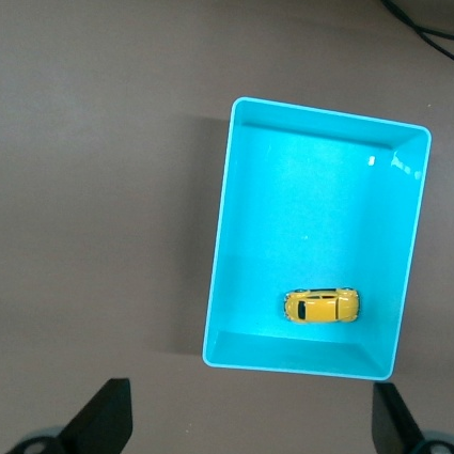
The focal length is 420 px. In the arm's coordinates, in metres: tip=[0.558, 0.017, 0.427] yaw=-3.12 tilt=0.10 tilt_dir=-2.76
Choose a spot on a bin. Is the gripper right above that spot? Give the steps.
Bin: pixel (217, 260)
Spot straight below the gripper: (242, 260)
Offset right in the image ≈ -0.030 m
Offset up in the image ≈ 0.014 m
Image right, in the arm's axes = (cos(yaw), sin(yaw)) = (cos(-3.12), sin(-3.12)) = (-1.000, -0.022)
Image up, in the arm's axes = (-sin(yaw), cos(yaw)) = (0.022, -1.000)
Move = offset right * image right + offset up * image up = -0.030 * (-1.000, -0.022) + 0.014 * (0.022, -1.000) = (0.030, -0.013) m
New position = tip + move = (0.558, 0.017) + (0.030, -0.013) = (0.588, 0.004) m
Length of the move = sqrt(0.030^2 + (-0.013)^2) = 0.033 m
Lined up (within 0.02 m)? 0.033 >= 0.02, so no
